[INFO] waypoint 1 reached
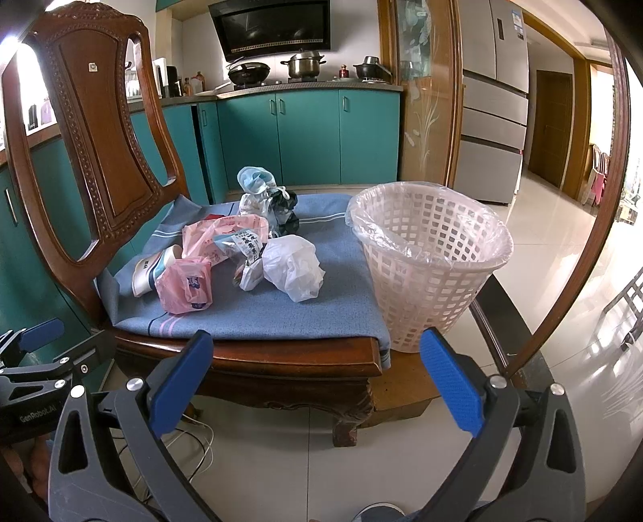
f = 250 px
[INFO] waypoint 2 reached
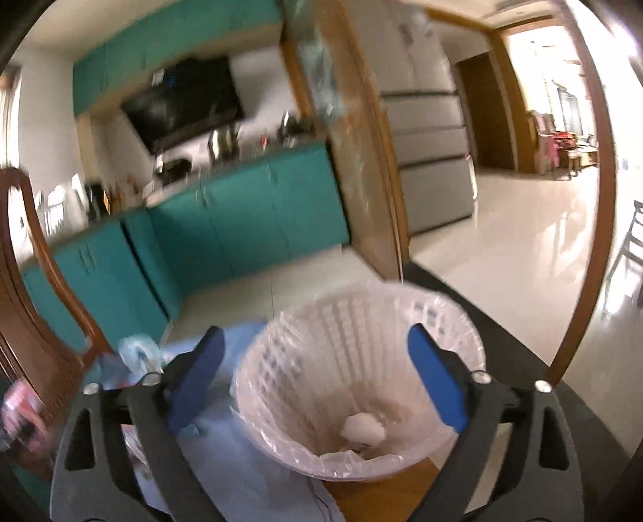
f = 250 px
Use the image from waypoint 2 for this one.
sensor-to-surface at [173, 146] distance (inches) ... 62.6
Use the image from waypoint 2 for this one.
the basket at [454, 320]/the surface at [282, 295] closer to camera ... basket at [454, 320]
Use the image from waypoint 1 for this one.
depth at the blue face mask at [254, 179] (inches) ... 15.6
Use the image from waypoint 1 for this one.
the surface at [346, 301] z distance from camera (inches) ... 11.2
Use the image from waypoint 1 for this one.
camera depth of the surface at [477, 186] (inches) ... 60.1
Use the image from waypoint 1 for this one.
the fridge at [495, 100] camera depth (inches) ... 44.0
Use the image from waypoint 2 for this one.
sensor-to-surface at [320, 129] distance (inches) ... 60.0
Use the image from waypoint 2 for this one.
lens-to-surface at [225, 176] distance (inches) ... 55.6
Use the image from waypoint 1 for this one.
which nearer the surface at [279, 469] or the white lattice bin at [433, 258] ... white lattice bin at [433, 258]
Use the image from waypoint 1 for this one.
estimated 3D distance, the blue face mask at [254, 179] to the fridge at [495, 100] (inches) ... 71.3
